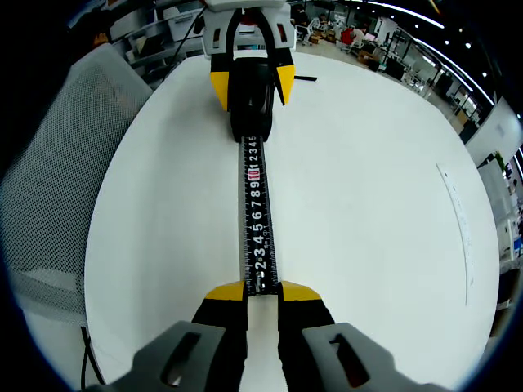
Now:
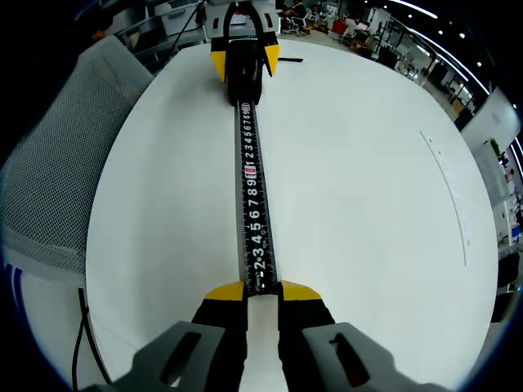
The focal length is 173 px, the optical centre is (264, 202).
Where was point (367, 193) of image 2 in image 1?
[381, 252]
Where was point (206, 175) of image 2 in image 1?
[205, 233]
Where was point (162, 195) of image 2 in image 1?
[157, 252]
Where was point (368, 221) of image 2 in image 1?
[378, 283]
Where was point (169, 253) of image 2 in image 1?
[170, 315]
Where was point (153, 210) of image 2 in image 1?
[149, 267]
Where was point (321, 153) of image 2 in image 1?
[337, 207]
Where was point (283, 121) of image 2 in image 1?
[296, 162]
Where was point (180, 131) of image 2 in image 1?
[175, 170]
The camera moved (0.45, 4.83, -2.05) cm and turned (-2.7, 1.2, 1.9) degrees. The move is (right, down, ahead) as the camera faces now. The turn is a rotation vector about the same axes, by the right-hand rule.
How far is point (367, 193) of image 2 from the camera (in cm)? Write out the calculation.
Same point in image 1: (381, 252)
Lens distortion: too large to triangulate
Depth by eye ≈ 16.2 cm
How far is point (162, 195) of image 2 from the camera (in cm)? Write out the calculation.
Same point in image 1: (157, 252)
Lens distortion: too large to triangulate
Depth by eye ≈ 15.0 cm
